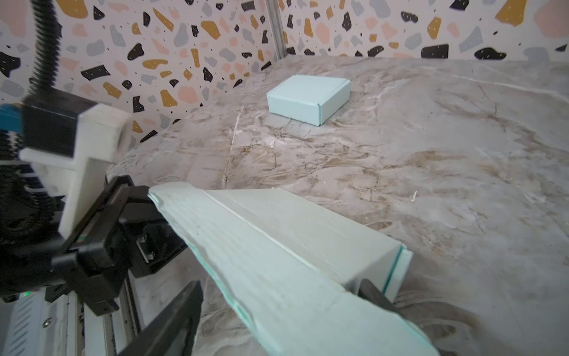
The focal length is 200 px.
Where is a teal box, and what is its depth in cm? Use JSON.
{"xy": [307, 98], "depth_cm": 39.5}
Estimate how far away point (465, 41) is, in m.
0.435
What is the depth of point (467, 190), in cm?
22.9
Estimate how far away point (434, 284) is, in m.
0.178
